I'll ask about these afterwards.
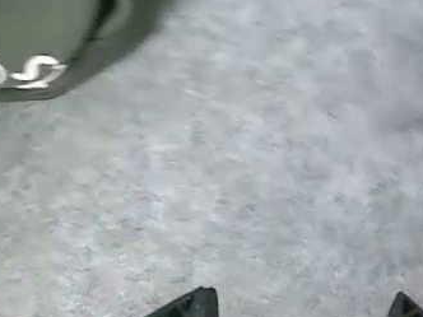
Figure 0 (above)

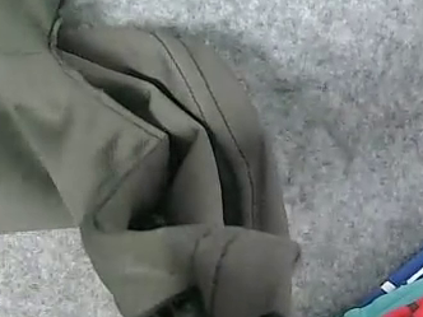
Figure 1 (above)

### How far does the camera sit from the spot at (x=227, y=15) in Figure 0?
0.226 m

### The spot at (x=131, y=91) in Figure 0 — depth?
0.233 m

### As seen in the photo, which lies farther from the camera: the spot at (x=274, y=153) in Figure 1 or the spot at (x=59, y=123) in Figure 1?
the spot at (x=274, y=153) in Figure 1

